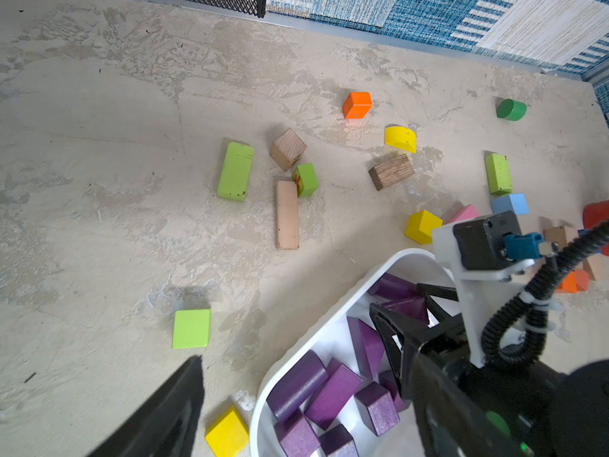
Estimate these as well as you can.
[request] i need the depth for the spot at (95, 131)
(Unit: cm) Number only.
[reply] 26.9
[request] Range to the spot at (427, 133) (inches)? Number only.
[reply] 15.3
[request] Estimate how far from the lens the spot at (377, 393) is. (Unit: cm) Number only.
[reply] 26.1
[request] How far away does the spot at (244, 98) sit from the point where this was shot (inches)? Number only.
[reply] 12.6
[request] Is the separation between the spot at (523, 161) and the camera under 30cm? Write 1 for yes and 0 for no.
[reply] 0
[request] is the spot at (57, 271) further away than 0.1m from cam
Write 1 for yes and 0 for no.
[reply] 1
